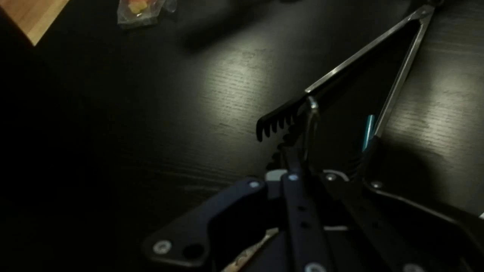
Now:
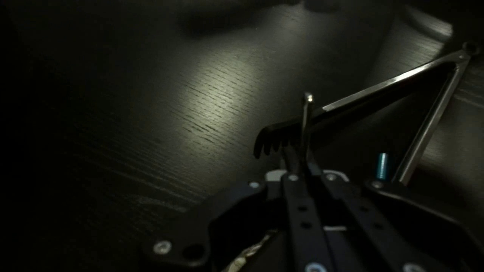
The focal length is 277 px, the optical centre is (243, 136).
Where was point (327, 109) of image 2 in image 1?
[309, 90]
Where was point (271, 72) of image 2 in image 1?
[262, 67]
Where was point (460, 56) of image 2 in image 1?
[423, 11]
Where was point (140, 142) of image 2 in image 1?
[174, 147]
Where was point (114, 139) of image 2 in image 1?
[155, 150]
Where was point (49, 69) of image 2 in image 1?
[95, 108]
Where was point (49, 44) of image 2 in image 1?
[88, 87]
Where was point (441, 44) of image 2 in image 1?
[409, 1]
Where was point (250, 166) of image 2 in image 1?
[260, 146]
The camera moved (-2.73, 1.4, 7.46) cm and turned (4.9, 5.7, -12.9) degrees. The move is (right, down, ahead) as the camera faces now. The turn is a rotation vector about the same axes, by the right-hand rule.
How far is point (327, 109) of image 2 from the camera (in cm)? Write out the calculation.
Same point in image 1: (309, 90)
Lens distortion: small
With the camera's turn undone = (309, 90) rotated by (-4.9, -5.7, 12.9) degrees = (286, 127)
Shift in x = 286 − 327 = -41 px
Pixels from centre = 286 − 243 = 43 px
Depth = (focal length × move right − pixels from centre × move ahead) ÷ shift = (277 × (-2.73) − 43 × 7.46) ÷ (-41) = (-756.21 − 320.78) ÷ (-41) = -1076.99 ÷ (-41) = 26.3 cm
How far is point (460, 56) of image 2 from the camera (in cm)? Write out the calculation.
Same point in image 1: (423, 11)
Lens distortion: small
With the camera's turn undone = (423, 11) rotated by (-4.9, -5.7, 12.9) degrees = (400, 81)
Shift in x = 400 − 460 = -60 px
Pixels from centre = 400 − 243 = 157 px
Depth = (focal length × move right − pixels from centre × move ahead) ÷ shift = (277 × (-2.73) − 157 × 7.46) ÷ (-60) = (-756.21 − 1171.22) ÷ (-60) = -1927.43 ÷ (-60) = 32.1 cm
